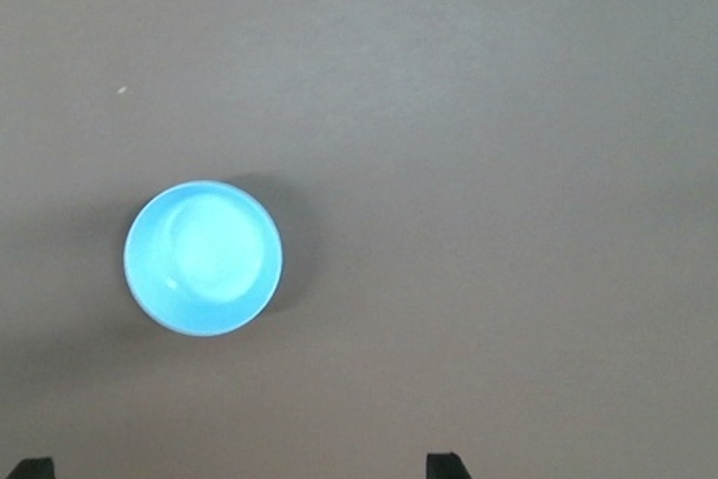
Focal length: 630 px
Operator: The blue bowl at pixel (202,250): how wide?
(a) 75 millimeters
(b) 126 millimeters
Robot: b
